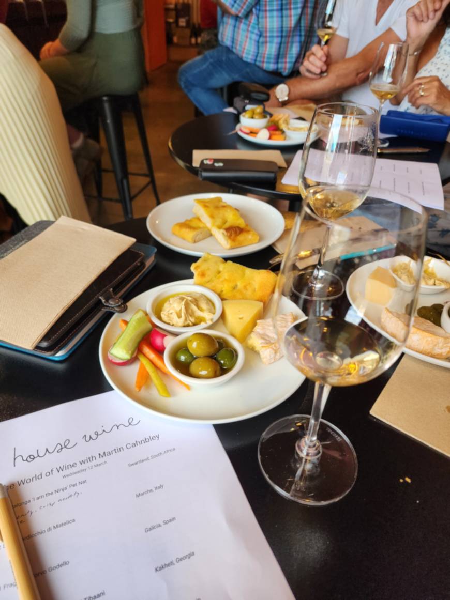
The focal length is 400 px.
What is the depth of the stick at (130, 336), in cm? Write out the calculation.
Opposite edges: (146, 314), (114, 362)
True span ~ 5.6 cm
Apparent span = sqrt((146 - 114)**2 + (362 - 314)**2) = 58 px
Depth = focal length * true span / apparent span = 400 * 5.6 / 58 = 38.6 cm
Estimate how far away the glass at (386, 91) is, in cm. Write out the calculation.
Opposite edges: (398, 42), (377, 138)
True span ~ 22.9 cm
Apparent span = sqrt((398 - 377)**2 + (138 - 42)**2) = 98 px
Depth = focal length * true span / apparent span = 400 * 22.9 / 98 = 93.5 cm
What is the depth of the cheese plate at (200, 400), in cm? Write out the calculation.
Opposite edges: (116, 314), (260, 415)
True span ~ 17.6 cm
Apparent span = sqrt((260 - 116)**2 + (415 - 314)**2) = 176 px
Depth = focal length * true span / apparent span = 400 * 17.6 / 176 = 40.0 cm
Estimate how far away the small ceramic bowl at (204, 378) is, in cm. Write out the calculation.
Opposite edges: (163, 358), (244, 358)
True span ~ 7.4 cm
Apparent span = 244 - 163 = 81 px
Depth = focal length * true span / apparent span = 400 * 7.4 / 81 = 36.5 cm
